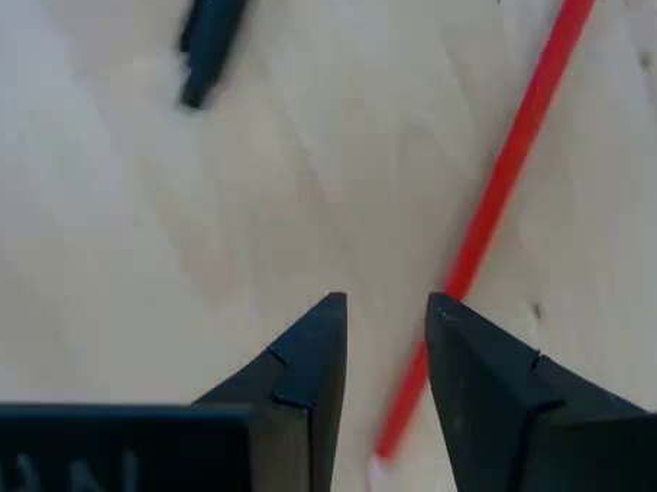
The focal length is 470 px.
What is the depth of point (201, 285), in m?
0.135
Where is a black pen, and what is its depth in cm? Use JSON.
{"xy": [214, 36], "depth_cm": 12.0}
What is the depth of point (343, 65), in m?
0.122
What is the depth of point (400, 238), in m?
0.132
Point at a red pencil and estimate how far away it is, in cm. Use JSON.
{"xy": [501, 188], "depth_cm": 12.7}
